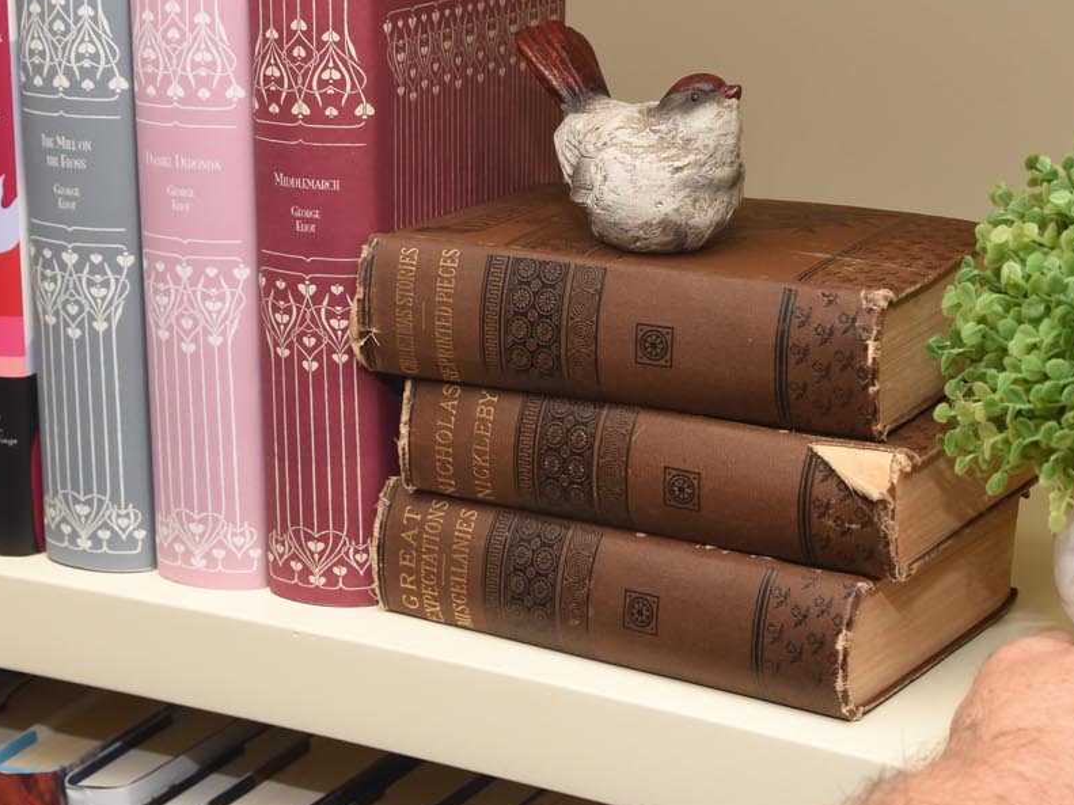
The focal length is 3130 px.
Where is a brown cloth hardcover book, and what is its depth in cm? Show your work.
Pixel: (691, 597)
Edge pixels: (374, 564), (978, 629)
Size in the image = sqrt((978 - 374)^2 + (629 - 564)^2) = 607 px
Real size: about 20.4 cm
Distance = focal length * real size / size in the image = 3130 * 20.4 / 607 = 105.2 cm
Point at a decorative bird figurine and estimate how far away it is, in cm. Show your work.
Pixel: (641, 148)
Edge pixels: (517, 33), (724, 227)
Size in the image = sqrt((724 - 517)^2 + (227 - 33)^2) = 284 px
Real size: about 9.4 cm
Distance = focal length * real size / size in the image = 3130 * 9.4 / 284 = 103.6 cm
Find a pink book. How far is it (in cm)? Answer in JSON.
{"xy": [359, 169], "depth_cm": 107.6}
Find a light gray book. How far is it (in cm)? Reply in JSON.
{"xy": [84, 261], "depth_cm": 113.1}
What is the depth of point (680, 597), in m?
1.04
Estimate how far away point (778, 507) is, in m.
1.02
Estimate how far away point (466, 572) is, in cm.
108.3
